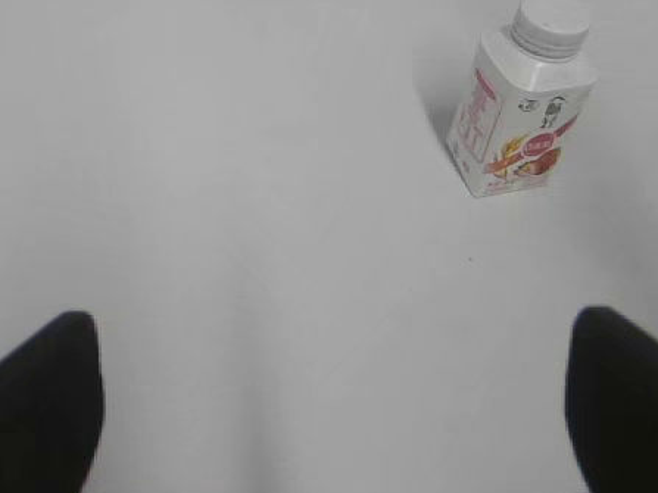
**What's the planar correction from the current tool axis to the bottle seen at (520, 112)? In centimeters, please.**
Move 9.5 centimeters to the right and 3.5 centimeters down.

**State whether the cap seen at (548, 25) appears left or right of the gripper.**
It's right for the cap seen at (548, 25).

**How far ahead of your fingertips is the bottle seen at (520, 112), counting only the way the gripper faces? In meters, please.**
Around 0.244 meters forward.

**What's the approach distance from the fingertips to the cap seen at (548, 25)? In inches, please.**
About 9.4 inches.

